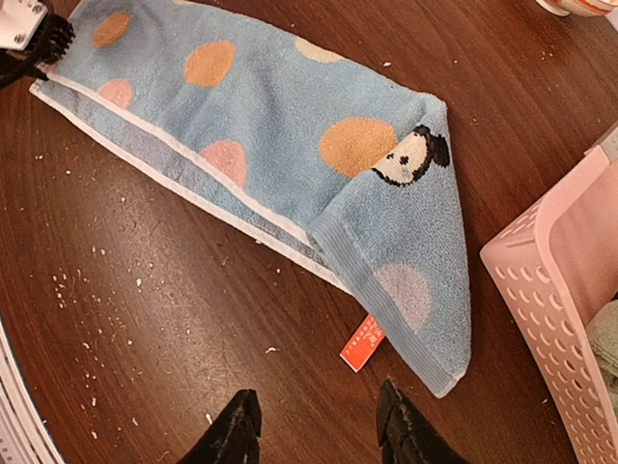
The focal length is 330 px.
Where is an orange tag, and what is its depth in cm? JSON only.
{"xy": [362, 342], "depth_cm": 17.6}
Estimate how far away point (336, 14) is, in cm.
21.7
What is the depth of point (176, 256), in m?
0.20
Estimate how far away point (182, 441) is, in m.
0.18
